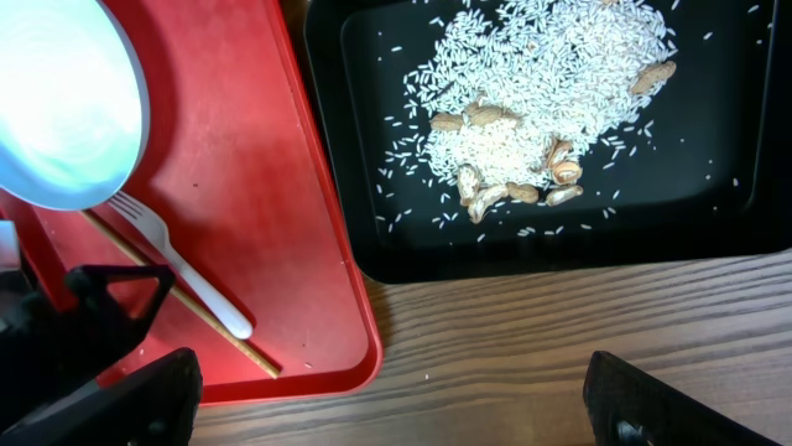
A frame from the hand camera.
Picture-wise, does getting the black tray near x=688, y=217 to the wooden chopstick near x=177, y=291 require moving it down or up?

Down.

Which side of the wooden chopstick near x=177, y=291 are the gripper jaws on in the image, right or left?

Right.

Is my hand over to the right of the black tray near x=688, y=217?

No.

